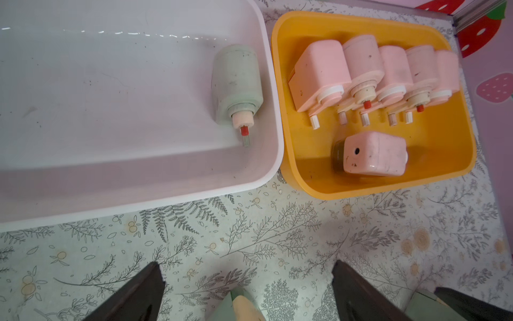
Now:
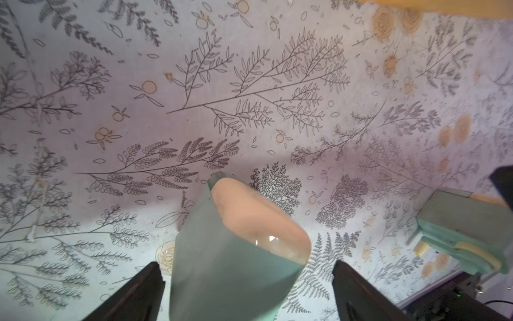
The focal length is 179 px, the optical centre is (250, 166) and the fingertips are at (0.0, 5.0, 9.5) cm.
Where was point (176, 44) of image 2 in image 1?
[226, 224]
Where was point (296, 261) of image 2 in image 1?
out of view
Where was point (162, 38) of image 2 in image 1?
[220, 222]
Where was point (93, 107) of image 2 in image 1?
[188, 259]
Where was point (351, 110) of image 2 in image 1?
[325, 240]
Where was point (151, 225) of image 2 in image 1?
out of view
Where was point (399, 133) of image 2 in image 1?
[366, 249]
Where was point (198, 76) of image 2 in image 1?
[235, 236]
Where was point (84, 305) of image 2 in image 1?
out of view
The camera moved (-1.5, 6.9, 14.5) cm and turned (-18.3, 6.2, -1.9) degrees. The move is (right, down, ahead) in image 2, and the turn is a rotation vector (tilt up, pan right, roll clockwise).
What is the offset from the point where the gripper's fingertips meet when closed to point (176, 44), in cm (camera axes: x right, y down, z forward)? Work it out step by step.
Match in image 1: (226, 224)
Lens distortion: small, but non-square pixels can throw off triangulation
Depth ≈ 12.2 cm
Right of the camera ≈ -5.0 cm
Down from the camera ≈ -7.8 cm
From the fingertips = (right, down, depth) - fingertips = (-5.0, -7.8, 12.2) - (0.0, 5.0, 9.5) = (-5.0, -12.8, 2.7) cm
If I closed now, would that point be between the fingertips? no
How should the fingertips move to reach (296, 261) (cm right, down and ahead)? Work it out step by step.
Match in image 1: out of view, so can't triangulate
Depth ≈ 8.1 cm
Right of the camera ≈ 2.1 cm
Down from the camera ≈ 4.0 cm
From the fingertips = (right, down, depth) - fingertips = (2.1, 4.0, 8.1) - (0.0, 5.0, 9.5) = (2.1, -1.0, -1.4) cm
If I closed now, would that point be between the fingertips? maybe
